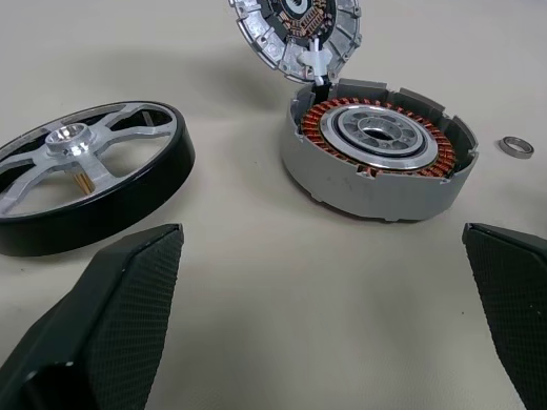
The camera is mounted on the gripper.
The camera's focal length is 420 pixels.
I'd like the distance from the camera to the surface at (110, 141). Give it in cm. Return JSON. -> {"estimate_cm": 15.9}
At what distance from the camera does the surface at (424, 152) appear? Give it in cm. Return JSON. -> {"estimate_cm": 18.9}
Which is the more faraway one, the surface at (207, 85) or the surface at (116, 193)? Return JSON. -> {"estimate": "surface at (207, 85)"}
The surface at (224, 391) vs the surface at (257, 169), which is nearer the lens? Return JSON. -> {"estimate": "surface at (224, 391)"}
